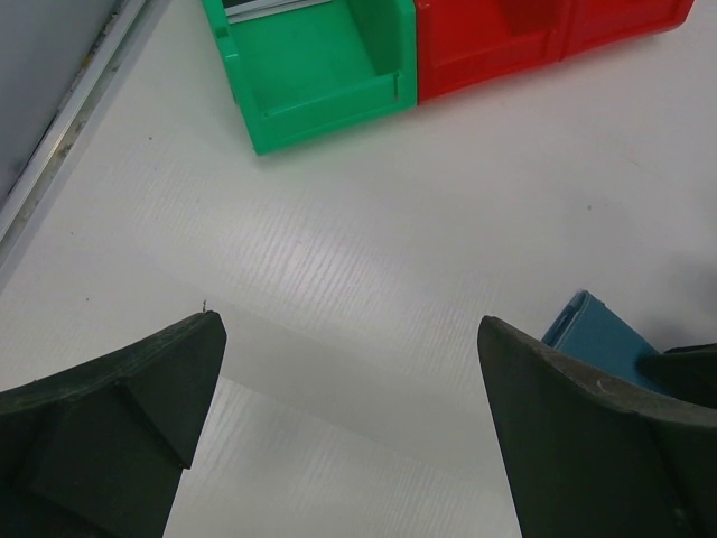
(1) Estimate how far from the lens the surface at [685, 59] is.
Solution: About 15.2 in from the camera.
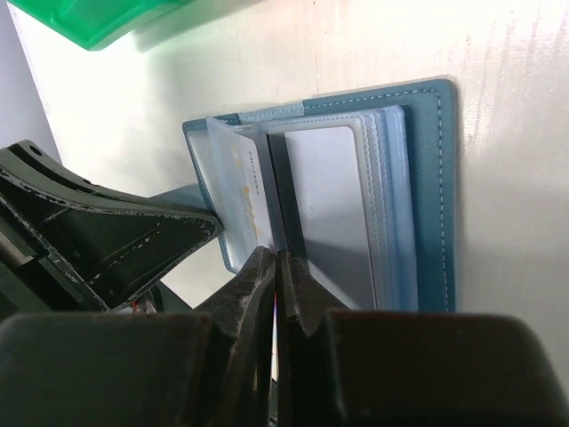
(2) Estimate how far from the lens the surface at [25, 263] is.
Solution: About 6.7 in from the camera.
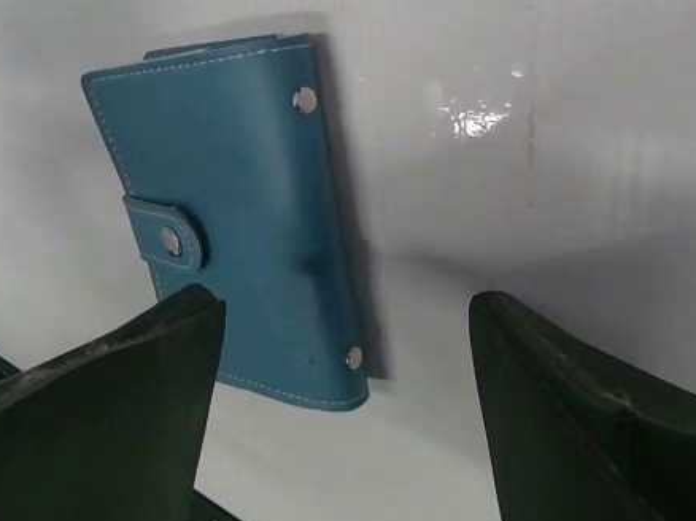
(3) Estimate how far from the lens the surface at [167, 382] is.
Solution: About 4.2 in from the camera.
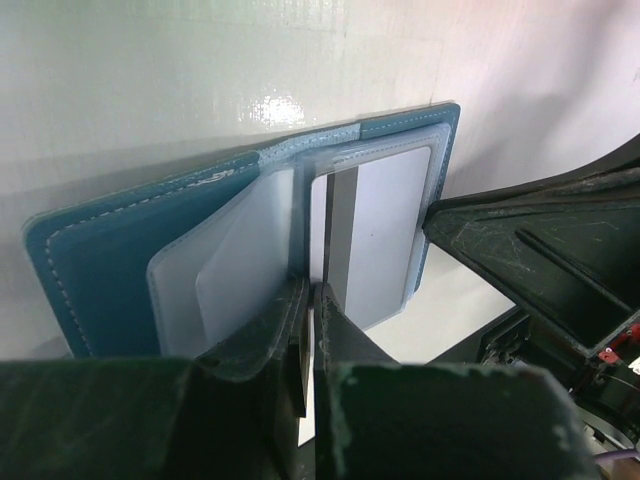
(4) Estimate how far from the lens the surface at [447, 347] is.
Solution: About 12.1 in from the camera.
